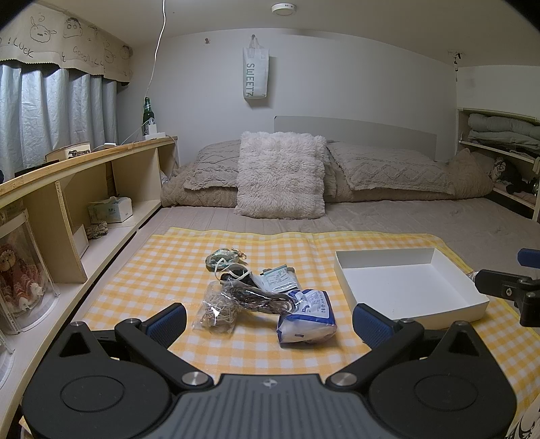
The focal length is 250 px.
> Before I do anything, I need to know how wide the fluffy cushion is. Roughly is fine. Spell it out.
fourteen inches
> Out of the empty white box and the blue-and-white tissue pack, which one is the farther away?
the empty white box
> Distance of the grey bedspread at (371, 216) from the lens? Roughly is fine. Spell it out.
thirty-nine inches
> Say the depth of the yellow checked cloth. Roughly is fine. Spell it out.
twenty-four inches
> What is the depth value of the fluffy cushion? Roughly is fine. Spell it out.
thirty-seven inches
